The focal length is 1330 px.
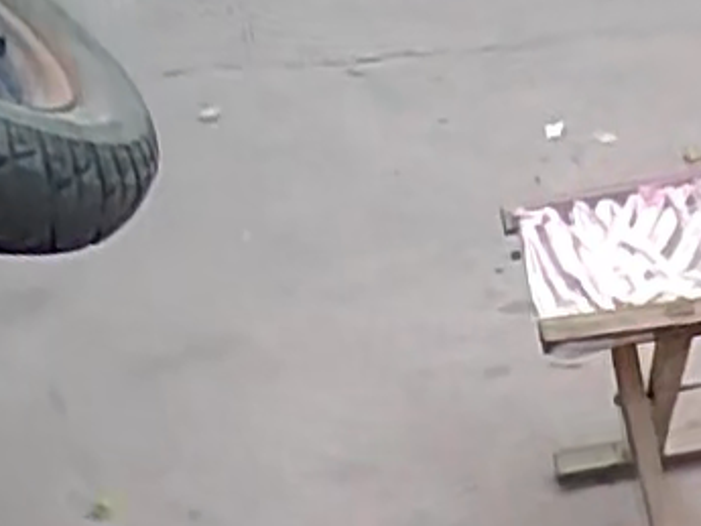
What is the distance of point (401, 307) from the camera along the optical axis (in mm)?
1677

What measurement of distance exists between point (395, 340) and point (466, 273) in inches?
6.40

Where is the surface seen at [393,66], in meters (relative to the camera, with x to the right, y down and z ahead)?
(0.077, -0.353, 2.392)

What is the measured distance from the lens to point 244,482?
52.19 inches

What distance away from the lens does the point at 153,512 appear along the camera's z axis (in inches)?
51.84

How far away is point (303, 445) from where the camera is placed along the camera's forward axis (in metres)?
1.361

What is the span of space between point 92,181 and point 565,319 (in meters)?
0.379

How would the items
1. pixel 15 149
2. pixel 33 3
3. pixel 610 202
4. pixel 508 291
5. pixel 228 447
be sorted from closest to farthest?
pixel 15 149
pixel 33 3
pixel 610 202
pixel 228 447
pixel 508 291

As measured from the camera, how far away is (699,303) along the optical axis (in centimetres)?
96.6

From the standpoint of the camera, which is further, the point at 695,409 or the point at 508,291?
the point at 508,291

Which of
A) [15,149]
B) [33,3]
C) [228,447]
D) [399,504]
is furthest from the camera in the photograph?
[228,447]

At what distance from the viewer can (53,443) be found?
146.5 centimetres

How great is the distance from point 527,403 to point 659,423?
0.232 m

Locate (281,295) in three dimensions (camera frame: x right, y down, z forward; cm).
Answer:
(-8.7, 4.1, 168.5)

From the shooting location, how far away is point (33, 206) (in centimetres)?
72.6

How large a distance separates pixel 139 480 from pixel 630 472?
487 millimetres

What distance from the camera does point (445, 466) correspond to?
1292 millimetres

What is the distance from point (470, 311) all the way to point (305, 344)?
207 mm

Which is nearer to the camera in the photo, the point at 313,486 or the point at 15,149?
the point at 15,149

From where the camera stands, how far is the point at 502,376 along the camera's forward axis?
1.468 meters

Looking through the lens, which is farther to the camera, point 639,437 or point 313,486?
point 313,486

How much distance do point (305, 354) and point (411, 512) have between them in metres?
0.415

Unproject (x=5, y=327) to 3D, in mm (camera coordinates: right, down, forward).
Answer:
(-382, 73, 1497)
